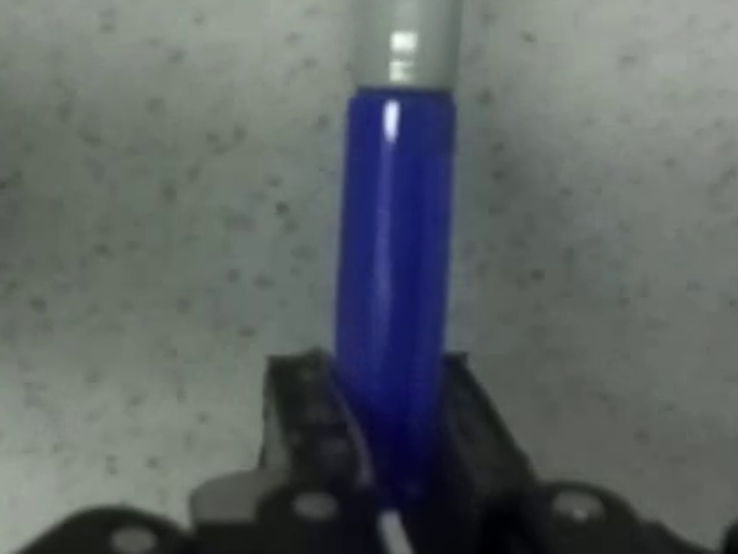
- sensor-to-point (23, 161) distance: 176 mm
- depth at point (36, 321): 185 mm
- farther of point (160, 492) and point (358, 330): point (160, 492)
